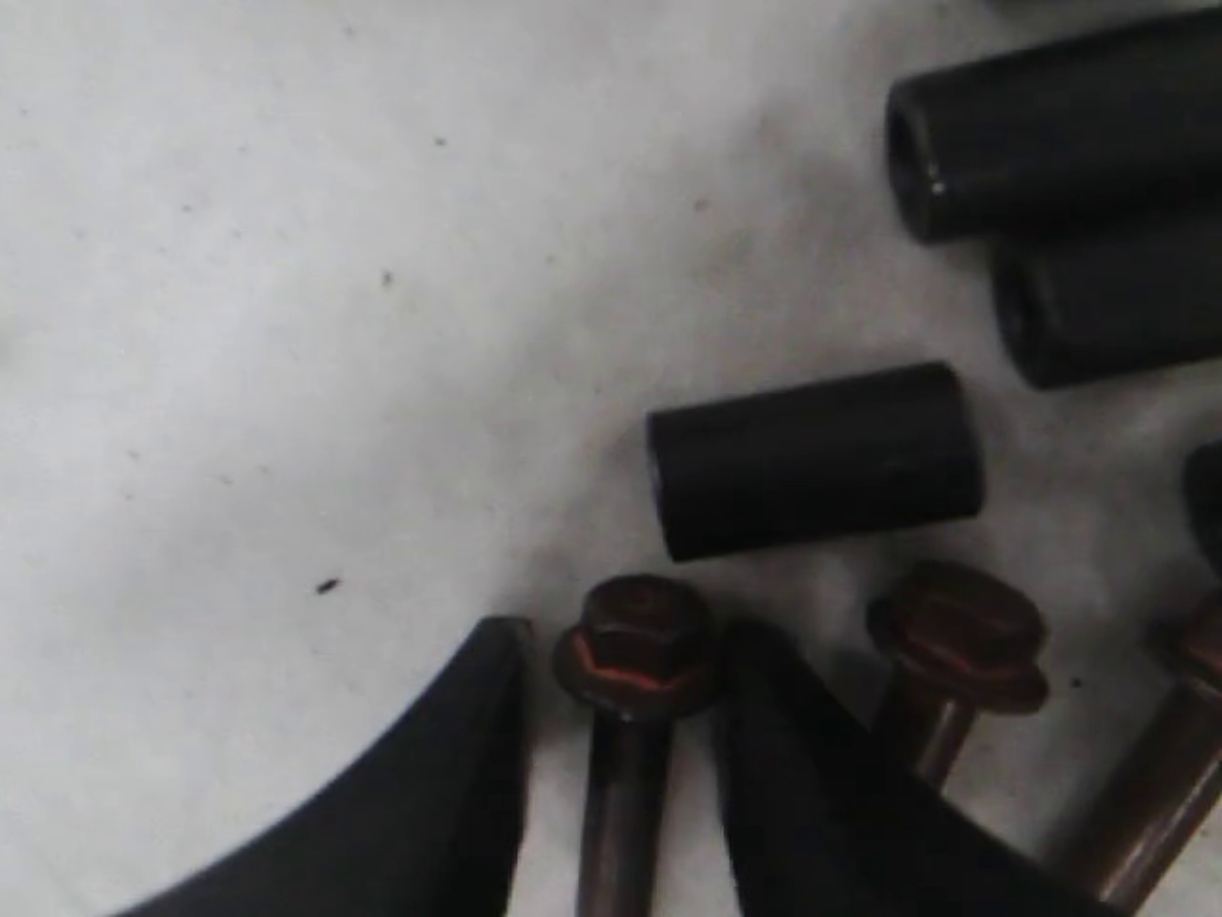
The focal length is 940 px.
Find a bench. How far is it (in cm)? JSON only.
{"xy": [287, 287], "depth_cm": 11.1}
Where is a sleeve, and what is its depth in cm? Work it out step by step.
Pixel: (814, 461)
Opposite edges: (655, 490), (977, 434)
Size in pixels = √((977 - 655)² + (490 - 434)²) = 327 px
True size ≈ 3.2 cm
Depth = focal length · true size / size in pixels = 940 · 3.2 / 327 = 9.2 cm
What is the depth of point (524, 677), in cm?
10.5
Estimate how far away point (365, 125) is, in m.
0.106
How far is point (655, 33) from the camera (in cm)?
10.1
